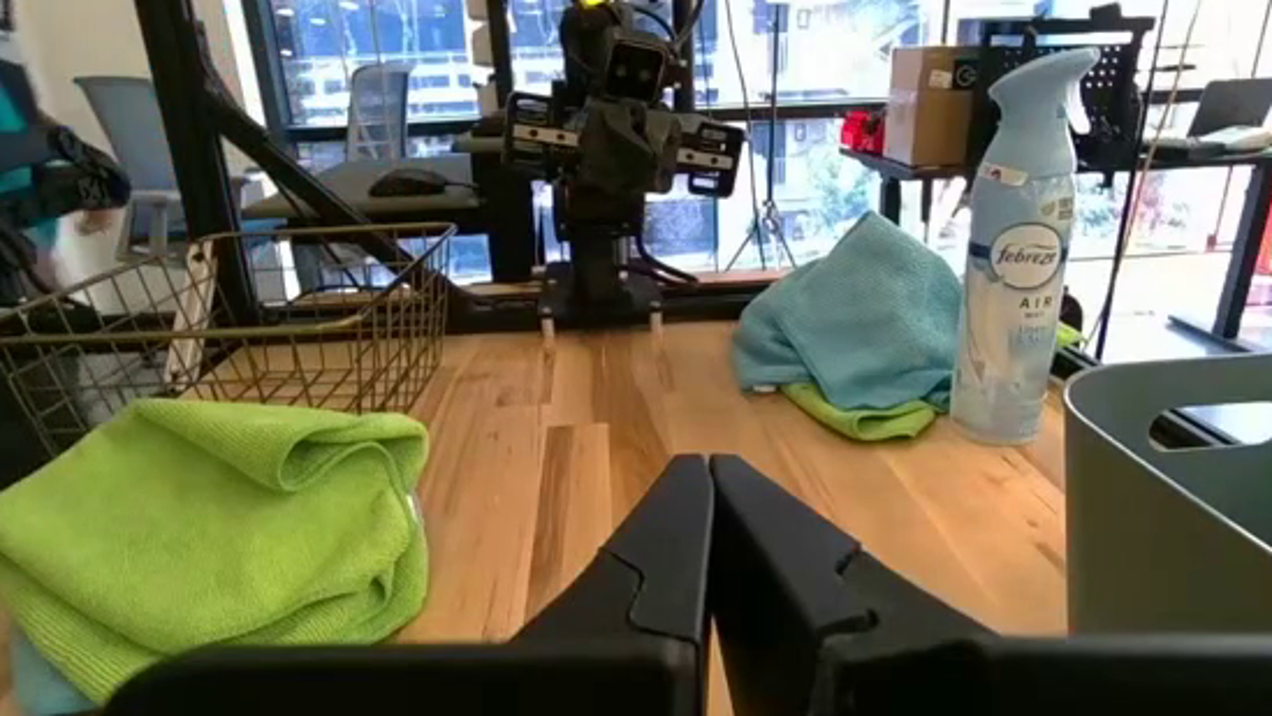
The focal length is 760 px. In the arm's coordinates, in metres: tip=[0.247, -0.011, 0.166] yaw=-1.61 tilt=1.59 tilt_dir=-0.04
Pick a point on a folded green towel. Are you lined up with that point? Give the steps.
Folded green towel: at (216, 529)
Going straight down, the gripper lands: below the picture
Gap right in the picture ~ -0.213 m
Gap up in the picture ~ 0.205 m
Picture right, in the arm's axes = (cos(yaw), sin(yaw)) = (cos(-1.61), sin(-1.61)) = (-0.039, -0.999)
Picture up, in the arm's axes = (-sin(yaw), cos(yaw)) = (0.999, -0.039)
Move = gap right * picture right + gap up * picture up = -0.213 * (-0.039, -0.999) + 0.205 * (0.999, -0.039) = (0.213, 0.205) m
Goal = tip + move = (0.247, -0.011) + (0.213, 0.205) = (0.460, 0.194) m
Length of the move = sqrt(0.213**2 + 0.205**2) = 0.296 m
Lined up (within 0.02 m)? 0.296 >= 0.02, so no
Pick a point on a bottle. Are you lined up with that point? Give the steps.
Bottle: at (1013, 244)
Going straight down, the gripper lands: below the picture
Gap right in the picture ~ 0.211 m
Gap up in the picture ~ 0.354 m
Picture right, in the arm's axes = (cos(yaw), sin(yaw)) = (cos(-1.61), sin(-1.61)) = (-0.039, -0.999)
Picture up, in the arm's axes = (-sin(yaw), cos(yaw)) = (0.999, -0.039)
Move = gap right * picture right + gap up * picture up = 0.211 * (-0.039, -0.999) + 0.354 * (0.999, -0.039) = (0.345, -0.225) m
Goal = tip + move = (0.247, -0.011) + (0.345, -0.225) = (0.592, -0.236) m
Length of the move = sqrt(0.345**2 + (-0.225)**2) = 0.412 m
Lined up (within 0.02 m)? 0.412 >= 0.02, so no
